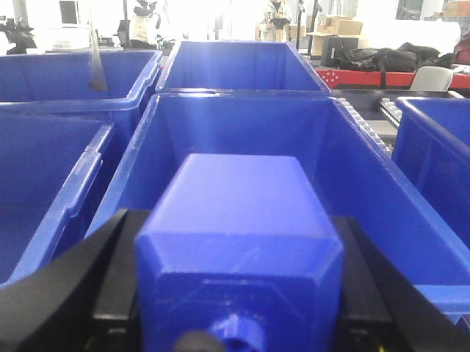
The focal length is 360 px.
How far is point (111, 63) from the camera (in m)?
0.849
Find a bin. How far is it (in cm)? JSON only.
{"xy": [222, 66], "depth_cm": 108.2}
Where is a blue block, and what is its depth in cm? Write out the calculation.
Position in the image: (239, 242)
Edges: (136, 253), (341, 253)
Size in the image = 341 - 136 = 205 px
Physical size ≈ 4.1 cm
Depth = focal length · physical size / size in the image = 360 · 4.1 / 205 = 7.2 cm
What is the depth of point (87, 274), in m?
0.077
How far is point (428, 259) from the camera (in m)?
0.371
